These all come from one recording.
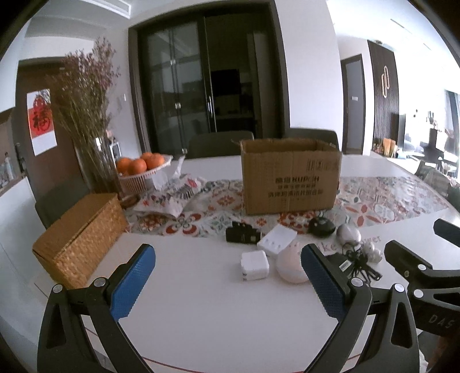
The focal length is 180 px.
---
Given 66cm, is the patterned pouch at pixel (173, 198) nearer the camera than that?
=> Yes
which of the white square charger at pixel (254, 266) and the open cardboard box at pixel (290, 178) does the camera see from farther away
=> open cardboard box
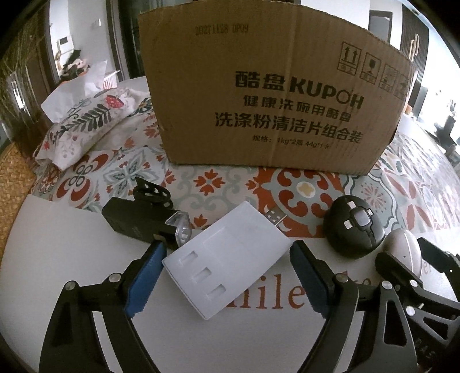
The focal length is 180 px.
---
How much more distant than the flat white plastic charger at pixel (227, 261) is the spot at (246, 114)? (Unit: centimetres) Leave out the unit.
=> 2.2
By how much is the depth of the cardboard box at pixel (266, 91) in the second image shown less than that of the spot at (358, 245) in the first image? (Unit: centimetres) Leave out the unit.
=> 16.1
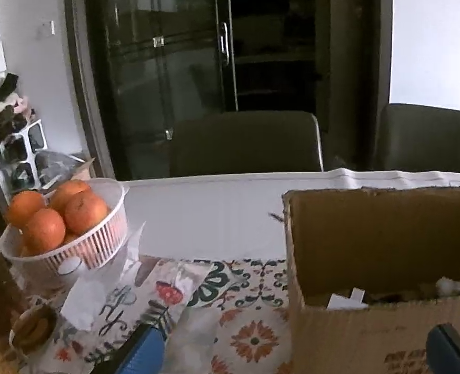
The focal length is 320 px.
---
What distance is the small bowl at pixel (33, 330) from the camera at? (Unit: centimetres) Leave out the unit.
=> 35.1
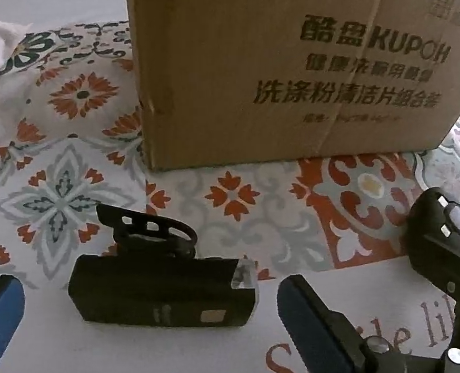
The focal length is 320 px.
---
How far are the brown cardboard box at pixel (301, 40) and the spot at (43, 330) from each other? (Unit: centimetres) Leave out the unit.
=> 17.0
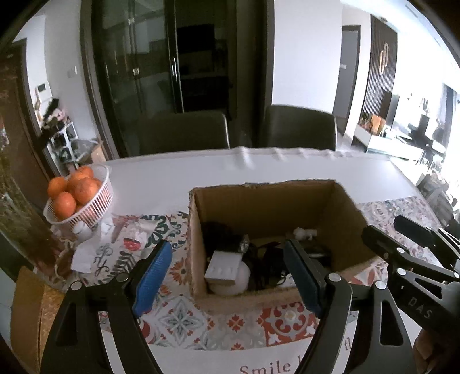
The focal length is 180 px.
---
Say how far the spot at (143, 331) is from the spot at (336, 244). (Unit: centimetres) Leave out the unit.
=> 37.1
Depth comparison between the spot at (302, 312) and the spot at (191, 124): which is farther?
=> spot at (191, 124)
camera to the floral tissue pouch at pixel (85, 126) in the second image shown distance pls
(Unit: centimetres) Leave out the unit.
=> 18.5
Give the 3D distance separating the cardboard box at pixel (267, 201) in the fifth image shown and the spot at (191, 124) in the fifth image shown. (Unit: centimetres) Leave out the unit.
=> 49.5
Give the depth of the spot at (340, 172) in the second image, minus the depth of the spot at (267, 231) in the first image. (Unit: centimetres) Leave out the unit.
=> -19.7
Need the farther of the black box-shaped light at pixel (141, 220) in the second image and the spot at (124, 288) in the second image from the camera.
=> black box-shaped light at pixel (141, 220) in the second image
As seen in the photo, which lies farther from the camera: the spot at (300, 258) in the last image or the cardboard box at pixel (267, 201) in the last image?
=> cardboard box at pixel (267, 201) in the last image
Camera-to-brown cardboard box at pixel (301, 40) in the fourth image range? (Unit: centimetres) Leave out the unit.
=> 12.8
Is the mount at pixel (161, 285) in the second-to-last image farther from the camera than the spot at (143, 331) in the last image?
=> No
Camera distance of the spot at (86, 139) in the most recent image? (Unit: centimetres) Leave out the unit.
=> 128.2
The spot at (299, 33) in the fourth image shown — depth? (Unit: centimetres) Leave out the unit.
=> 12.5
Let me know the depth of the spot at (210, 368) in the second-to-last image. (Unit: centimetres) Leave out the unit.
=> 11.9
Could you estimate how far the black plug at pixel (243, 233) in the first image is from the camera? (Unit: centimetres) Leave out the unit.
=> 33.4
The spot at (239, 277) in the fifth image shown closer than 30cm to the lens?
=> Yes
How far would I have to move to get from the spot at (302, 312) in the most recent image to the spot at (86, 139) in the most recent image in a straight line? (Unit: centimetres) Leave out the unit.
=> 202.6
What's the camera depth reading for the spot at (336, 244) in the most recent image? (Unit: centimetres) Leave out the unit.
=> 25.9
